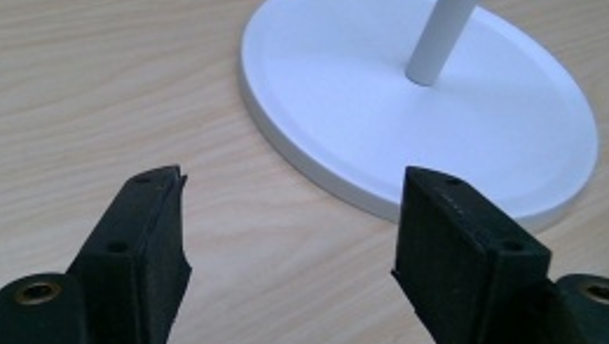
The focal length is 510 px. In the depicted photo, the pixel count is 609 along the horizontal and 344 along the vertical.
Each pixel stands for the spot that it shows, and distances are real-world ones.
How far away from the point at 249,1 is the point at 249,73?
91 mm

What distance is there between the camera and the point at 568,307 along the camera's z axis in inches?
2.80

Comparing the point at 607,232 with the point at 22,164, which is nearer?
the point at 22,164

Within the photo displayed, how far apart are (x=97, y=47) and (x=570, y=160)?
0.264 metres

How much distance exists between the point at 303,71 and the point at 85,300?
22.7 centimetres

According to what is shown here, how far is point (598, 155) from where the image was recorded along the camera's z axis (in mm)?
311

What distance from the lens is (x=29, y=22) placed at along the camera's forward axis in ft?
0.921

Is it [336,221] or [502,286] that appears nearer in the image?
[502,286]

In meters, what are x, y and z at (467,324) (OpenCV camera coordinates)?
(0.027, 0.025, 0.084)

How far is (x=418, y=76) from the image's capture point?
298 millimetres

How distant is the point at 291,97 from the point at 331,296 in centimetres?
11.0

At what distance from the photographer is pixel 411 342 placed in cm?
20.3

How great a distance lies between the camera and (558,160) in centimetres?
28.4

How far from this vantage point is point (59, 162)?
8.72 inches

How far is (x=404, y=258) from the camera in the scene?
114mm

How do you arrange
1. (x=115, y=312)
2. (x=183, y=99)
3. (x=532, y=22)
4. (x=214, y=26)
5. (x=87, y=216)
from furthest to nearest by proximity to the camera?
(x=532, y=22)
(x=214, y=26)
(x=183, y=99)
(x=87, y=216)
(x=115, y=312)

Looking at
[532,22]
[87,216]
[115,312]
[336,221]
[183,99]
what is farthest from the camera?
[532,22]

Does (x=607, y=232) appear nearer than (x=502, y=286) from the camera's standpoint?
No

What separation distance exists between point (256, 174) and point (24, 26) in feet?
0.527

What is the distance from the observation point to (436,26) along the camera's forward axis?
279 mm

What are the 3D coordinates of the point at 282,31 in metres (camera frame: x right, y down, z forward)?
(-0.014, -0.082, 0.306)

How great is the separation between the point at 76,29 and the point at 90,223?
137mm

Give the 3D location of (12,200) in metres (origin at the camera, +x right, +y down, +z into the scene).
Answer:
(-0.123, 0.012, 0.203)
